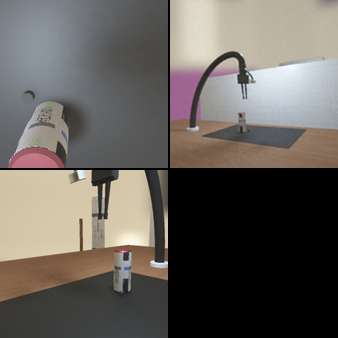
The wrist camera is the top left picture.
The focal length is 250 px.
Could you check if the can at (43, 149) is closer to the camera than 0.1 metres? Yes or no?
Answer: No
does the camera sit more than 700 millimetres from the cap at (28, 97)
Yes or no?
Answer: No
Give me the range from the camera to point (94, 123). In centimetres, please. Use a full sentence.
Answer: Point (94, 123) lies at roughly 35.3 centimetres from the camera.
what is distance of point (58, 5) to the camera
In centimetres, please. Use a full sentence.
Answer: The camera sees point (58, 5) at a depth of 31.2 centimetres.
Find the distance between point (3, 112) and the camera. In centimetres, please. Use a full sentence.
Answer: Seen from the camera, point (3, 112) lies at a depth of 34.6 centimetres.
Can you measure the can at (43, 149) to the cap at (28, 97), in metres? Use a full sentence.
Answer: The Euclidean distance from the can at (43, 149) to the cap at (28, 97) measures 0.124 metres.
